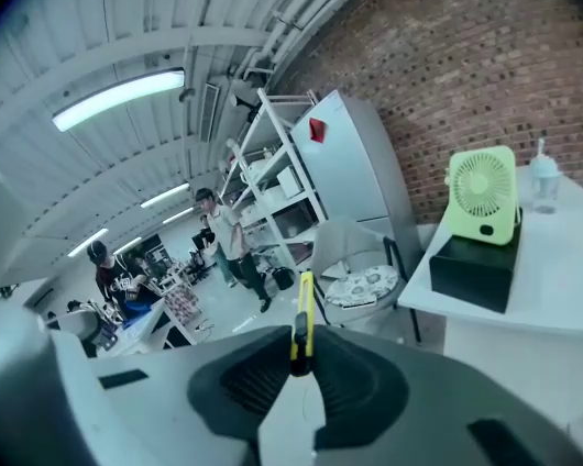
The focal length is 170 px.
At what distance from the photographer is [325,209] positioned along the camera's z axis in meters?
1.426

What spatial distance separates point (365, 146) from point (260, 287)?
186.7 cm

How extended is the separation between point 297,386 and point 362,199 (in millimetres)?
1395

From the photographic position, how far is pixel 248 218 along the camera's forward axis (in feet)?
9.507

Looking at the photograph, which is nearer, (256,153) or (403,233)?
(403,233)

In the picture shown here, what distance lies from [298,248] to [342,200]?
1447 mm

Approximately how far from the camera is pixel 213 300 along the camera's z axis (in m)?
3.163

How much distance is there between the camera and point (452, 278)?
0.690ft

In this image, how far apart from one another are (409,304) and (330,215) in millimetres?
1166

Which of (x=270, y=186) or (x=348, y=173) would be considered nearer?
(x=348, y=173)

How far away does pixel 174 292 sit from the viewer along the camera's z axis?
8.310 ft

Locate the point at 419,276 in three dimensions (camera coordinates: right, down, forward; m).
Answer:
(0.297, 0.099, 0.317)

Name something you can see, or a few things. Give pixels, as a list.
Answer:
- utility knife (303, 320)

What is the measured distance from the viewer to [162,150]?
241.6 cm

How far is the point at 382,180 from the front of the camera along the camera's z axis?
0.993 meters

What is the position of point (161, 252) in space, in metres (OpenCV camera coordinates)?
(-4.334, 0.582, 4.790)

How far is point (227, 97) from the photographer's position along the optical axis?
6.088ft

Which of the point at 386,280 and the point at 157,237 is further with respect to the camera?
the point at 157,237
